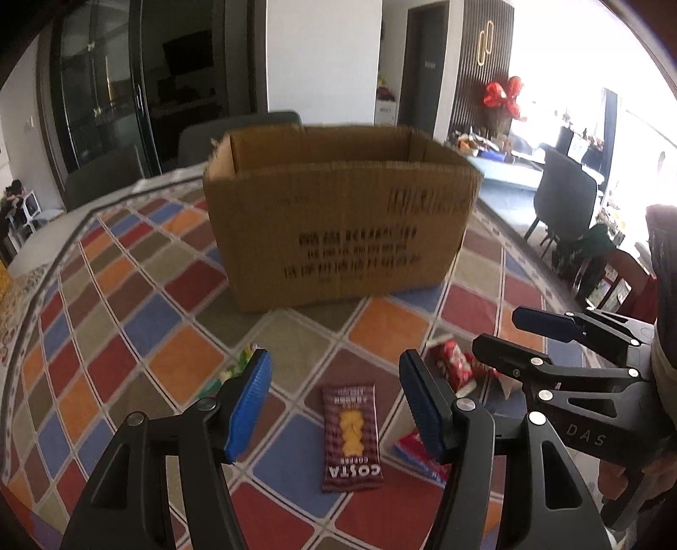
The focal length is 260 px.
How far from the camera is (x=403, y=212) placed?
20.0 cm

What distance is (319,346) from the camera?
0.788 feet

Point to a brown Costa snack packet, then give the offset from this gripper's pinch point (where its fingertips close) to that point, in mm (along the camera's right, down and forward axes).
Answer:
[351, 440], offset (13, 81, 43)

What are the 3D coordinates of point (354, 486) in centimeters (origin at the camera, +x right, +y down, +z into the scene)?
(1.4, 14.8, 15.2)

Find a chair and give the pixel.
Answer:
[567,199]

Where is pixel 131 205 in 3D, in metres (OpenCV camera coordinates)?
(-0.484, -0.195, 0.453)

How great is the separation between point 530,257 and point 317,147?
381mm

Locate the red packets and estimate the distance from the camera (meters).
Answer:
(453, 364), 0.204 meters

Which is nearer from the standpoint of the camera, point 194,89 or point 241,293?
point 241,293

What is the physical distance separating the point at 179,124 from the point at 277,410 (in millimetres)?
3511

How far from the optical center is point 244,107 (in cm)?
116.9

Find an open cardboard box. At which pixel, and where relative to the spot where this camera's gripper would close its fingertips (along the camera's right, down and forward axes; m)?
(339, 220), offset (0.003, -0.086, 0.065)

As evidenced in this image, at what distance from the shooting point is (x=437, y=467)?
150 millimetres

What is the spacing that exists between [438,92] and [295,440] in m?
3.17

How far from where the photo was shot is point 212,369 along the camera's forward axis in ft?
0.71

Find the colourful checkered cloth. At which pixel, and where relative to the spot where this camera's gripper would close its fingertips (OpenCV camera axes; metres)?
(140, 322), offset (-0.232, 0.006, 0.113)

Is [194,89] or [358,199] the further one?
[194,89]

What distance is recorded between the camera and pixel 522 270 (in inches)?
12.90

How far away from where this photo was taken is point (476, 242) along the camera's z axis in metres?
0.37

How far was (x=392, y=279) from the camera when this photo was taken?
10.32 inches

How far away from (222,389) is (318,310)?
18.7cm

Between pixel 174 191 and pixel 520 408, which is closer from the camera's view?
pixel 520 408
